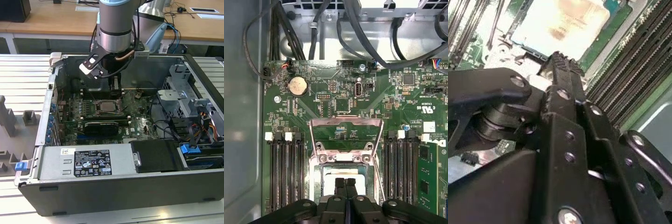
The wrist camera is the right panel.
**Question:** Estimate the distance from the camera to pixel [585, 62].
**Answer:** 19.9 centimeters.

**Question:** Report the depth value at pixel [638, 82].
**Answer:** 21.1 centimeters.

**Question:** Is the cpu seen at [563, 17] nearer the camera than pixel [600, 174], or is it the reverse?
**Answer:** Pixel [600, 174].

**Question:** Camera distance of pixel [499, 130]?
**Answer:** 10.8 centimeters.

**Question:** Checking: how far is pixel [521, 89] from my camera right now?
**Answer:** 11.1 centimeters.

**Question:** Which is closer to where the photo was taken from, pixel [641, 196] or pixel [480, 24]?
**Answer:** Pixel [641, 196].

